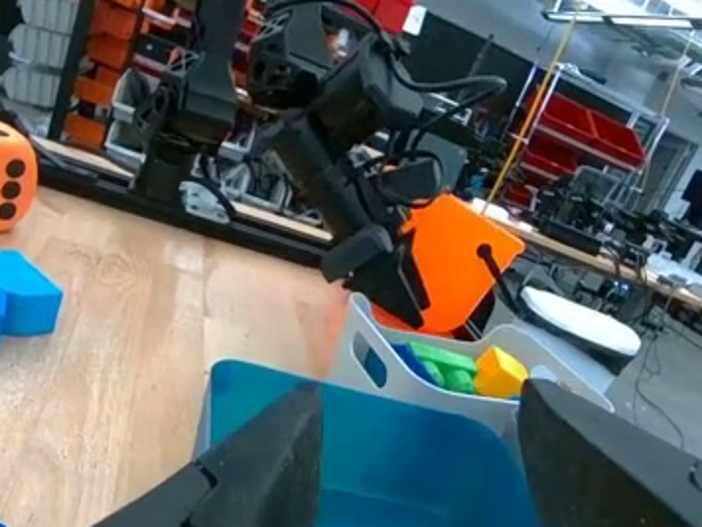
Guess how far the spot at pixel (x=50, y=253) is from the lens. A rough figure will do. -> The spot at pixel (x=50, y=253) sits 0.5 m from the camera.
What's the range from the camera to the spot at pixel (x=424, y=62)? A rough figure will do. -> The spot at pixel (x=424, y=62) appears at a camera distance of 4.7 m.
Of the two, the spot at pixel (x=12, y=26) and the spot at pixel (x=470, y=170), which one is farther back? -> Out of the spot at pixel (x=12, y=26) and the spot at pixel (x=470, y=170), the one further from the camera is the spot at pixel (x=12, y=26).
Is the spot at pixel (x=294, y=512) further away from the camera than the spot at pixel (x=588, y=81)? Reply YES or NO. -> NO.
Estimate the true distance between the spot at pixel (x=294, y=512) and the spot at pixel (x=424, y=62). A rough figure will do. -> The straight-line distance between the spot at pixel (x=294, y=512) and the spot at pixel (x=424, y=62) is 4.9 m.
